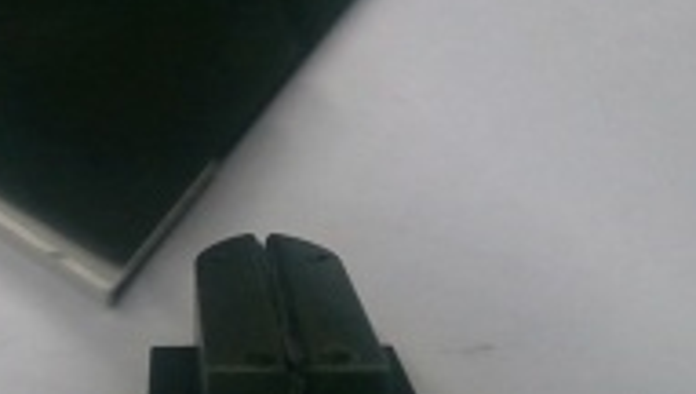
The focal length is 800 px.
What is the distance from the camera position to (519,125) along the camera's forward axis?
14.6 centimetres

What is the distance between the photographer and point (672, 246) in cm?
13.8

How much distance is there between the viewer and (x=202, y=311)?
0.080 meters

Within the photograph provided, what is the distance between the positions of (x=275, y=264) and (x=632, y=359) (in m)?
0.062

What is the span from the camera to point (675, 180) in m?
0.145

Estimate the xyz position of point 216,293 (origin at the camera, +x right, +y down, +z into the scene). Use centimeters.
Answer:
(-1.4, 1.0, 8.4)

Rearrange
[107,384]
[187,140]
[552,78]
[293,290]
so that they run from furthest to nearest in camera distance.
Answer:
[552,78] > [187,140] > [107,384] > [293,290]

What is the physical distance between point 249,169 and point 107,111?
0.086 feet

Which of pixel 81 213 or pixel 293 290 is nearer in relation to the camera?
pixel 293 290

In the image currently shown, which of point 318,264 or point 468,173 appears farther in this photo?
point 468,173

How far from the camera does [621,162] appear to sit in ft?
0.477

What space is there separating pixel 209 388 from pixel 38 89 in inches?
3.13

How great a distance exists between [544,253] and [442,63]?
0.040m

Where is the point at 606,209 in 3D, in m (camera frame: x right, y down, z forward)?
(0.041, 0.002, 0.140)

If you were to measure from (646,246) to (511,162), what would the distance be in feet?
0.081

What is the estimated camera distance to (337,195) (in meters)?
0.131

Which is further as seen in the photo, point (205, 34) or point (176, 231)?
point (205, 34)

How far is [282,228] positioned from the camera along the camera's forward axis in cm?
12.6

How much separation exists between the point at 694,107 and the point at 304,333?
0.105 m

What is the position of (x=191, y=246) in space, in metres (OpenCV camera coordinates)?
(-0.024, 0.008, 0.121)

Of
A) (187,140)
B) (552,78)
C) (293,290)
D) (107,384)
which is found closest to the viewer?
(293,290)

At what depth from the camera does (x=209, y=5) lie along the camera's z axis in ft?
0.479

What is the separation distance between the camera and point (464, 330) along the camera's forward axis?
12.3 cm
